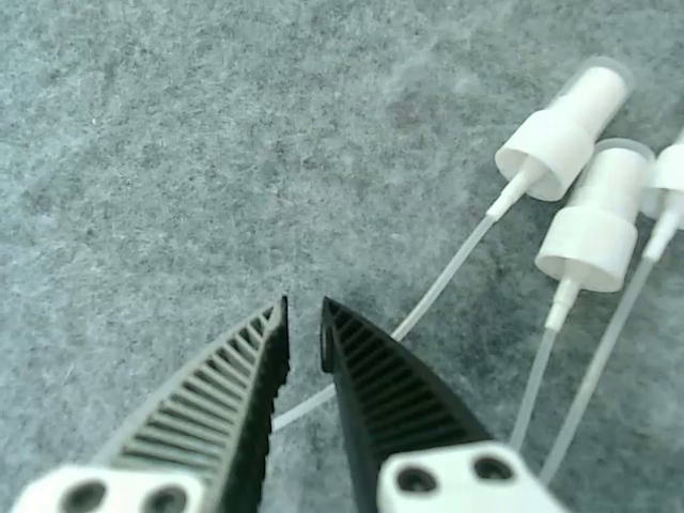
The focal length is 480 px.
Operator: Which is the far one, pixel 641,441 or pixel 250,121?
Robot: pixel 250,121
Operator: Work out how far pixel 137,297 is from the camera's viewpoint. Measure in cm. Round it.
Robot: 15
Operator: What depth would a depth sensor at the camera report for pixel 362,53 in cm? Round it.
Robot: 16
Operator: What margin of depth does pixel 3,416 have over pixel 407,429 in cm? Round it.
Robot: 6
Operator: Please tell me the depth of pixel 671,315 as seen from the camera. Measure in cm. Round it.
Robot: 14
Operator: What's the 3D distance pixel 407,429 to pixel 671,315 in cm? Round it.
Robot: 10
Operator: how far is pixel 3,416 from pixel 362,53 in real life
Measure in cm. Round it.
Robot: 16
